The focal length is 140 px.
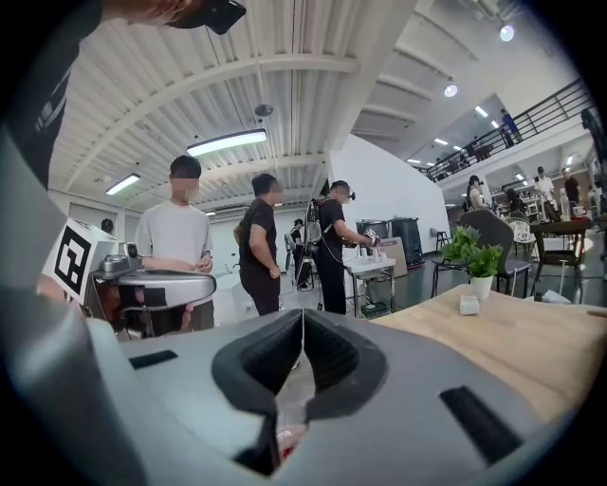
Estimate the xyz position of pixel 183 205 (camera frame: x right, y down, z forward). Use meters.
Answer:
(-0.715, -0.214, 0.707)

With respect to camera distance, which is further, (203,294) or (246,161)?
(246,161)

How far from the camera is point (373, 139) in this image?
576.4cm

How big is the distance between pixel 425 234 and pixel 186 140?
540.6 centimetres

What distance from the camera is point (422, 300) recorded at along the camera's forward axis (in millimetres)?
1213

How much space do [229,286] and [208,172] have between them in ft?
7.681

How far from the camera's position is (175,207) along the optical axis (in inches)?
26.24

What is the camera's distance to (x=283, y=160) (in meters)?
2.594

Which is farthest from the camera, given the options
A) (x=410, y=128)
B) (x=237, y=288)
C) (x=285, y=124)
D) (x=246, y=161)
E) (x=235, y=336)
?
(x=410, y=128)

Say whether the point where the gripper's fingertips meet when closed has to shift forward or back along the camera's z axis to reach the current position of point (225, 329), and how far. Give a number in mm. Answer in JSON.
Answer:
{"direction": "back", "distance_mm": 38}

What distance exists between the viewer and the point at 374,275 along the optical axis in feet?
4.350

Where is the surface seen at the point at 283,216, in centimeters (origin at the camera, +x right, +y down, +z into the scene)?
(-71.8, -91.3, 535.7)

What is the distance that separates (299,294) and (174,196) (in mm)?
2824

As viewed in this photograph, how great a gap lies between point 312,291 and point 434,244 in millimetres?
3594

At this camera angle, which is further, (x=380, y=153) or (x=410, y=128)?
(x=410, y=128)

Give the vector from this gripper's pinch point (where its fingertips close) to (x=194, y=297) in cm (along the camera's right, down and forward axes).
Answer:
(-10.0, 0.4, 1.2)

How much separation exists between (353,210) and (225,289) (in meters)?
2.347

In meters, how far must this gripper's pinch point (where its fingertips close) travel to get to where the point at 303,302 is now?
2.661

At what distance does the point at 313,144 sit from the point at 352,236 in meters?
2.157

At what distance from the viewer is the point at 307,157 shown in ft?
8.627

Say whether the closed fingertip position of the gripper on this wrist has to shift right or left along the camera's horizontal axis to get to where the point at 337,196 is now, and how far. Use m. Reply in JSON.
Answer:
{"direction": "right", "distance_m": 0.351}

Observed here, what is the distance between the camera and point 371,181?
9.584 ft

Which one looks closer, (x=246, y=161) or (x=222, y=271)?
(x=246, y=161)

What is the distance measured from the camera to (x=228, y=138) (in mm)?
1485

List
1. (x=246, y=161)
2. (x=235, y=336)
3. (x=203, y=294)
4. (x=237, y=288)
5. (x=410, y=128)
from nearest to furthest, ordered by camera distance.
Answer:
(x=235, y=336)
(x=203, y=294)
(x=237, y=288)
(x=246, y=161)
(x=410, y=128)

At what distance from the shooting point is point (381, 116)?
14.884 ft

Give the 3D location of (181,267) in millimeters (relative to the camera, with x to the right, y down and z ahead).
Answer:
(-661, 144, 644)
